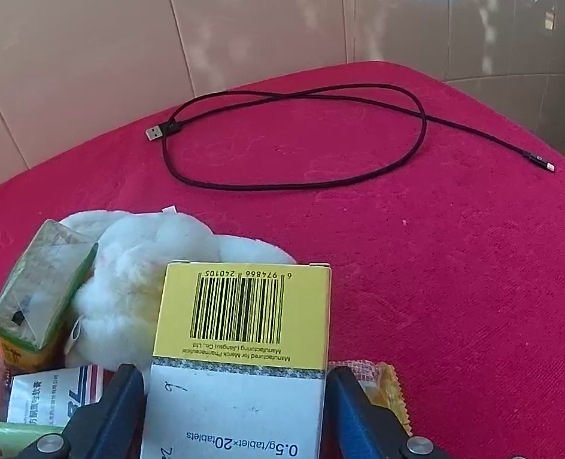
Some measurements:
At what distance from the camera does pixel <346, 252> appear? In inches, please. Number only.
7.8
Farther one, pixel <380, 303> or pixel <42, 402>?
pixel <380, 303>
Compute the depth of pixel <66, 243> in camera coordinates. In inches, please. Number only.
5.1
How far is pixel <216, 401> from where the picture was taken? In inches, please. Number only.
3.9
How much distance separates the camera from pixel <347, 169>? In inches, please. Number only.
10.0
Can you tell how far pixel <66, 140> is from the camera? In inches, please. Number only.
13.1
Give an estimate of the distance between pixel <42, 402> and pixel <66, 140>. In inches, please. Number only.
12.0
Please compute the straight-line distance between pixel <346, 252> and pixel <347, 169>. In inches, please. Number only.
3.1
